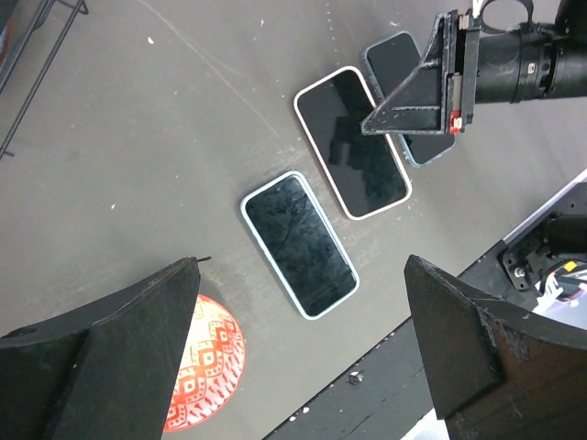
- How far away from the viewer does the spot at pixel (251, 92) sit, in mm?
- 370 mm.
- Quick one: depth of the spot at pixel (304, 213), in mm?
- 381 mm.
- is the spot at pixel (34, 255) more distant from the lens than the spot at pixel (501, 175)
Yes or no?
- No.
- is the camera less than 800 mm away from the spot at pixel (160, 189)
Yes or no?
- Yes.
